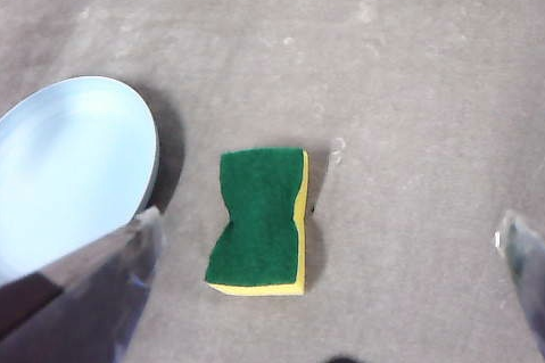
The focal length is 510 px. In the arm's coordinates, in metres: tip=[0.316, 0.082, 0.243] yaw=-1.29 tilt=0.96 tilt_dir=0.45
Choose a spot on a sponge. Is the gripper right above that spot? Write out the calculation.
Sponge: at (258, 254)
Going straight down, the gripper lands at: (415, 361)
Offset right in the picture: about -0.097 m
Offset up in the picture: about 0.064 m
Picture right, in the arm's axes = (cos(yaw), sin(yaw)) = (cos(-1.29), sin(-1.29)) = (0.277, -0.961)
Picture up, in the arm's axes = (-sin(yaw), cos(yaw)) = (0.961, 0.277)
Move = offset right * picture right + offset up * picture up = -0.097 * (0.277, -0.961) + 0.064 * (0.961, 0.277) = (0.035, 0.111) m
New position = tip + move = (0.316, 0.082) + (0.035, 0.111) = (0.351, 0.193) m
Length of the move = sqrt(0.035^2 + 0.111^2) = 0.116 m
Lined up (within 0.02 m)? 0.116 >= 0.02, so no
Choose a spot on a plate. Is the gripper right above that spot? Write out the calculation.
Plate: at (60, 173)
Going straight down, the gripper lands at: (415, 361)
Offset right in the picture: about -0.301 m
Offset up in the picture: about 0.163 m
Picture right, in the arm's axes = (cos(yaw), sin(yaw)) = (cos(-1.29), sin(-1.29)) = (0.277, -0.961)
Picture up, in the arm's axes = (-sin(yaw), cos(yaw)) = (0.961, 0.277)
Move = offset right * picture right + offset up * picture up = -0.301 * (0.277, -0.961) + 0.163 * (0.961, 0.277) = (0.073, 0.334) m
New position = tip + move = (0.316, 0.082) + (0.073, 0.334) = (0.389, 0.416) m
Length of the move = sqrt(0.073^2 + 0.334^2) = 0.342 m
Lined up (within 0.02 m)? 0.342 >= 0.02, so no
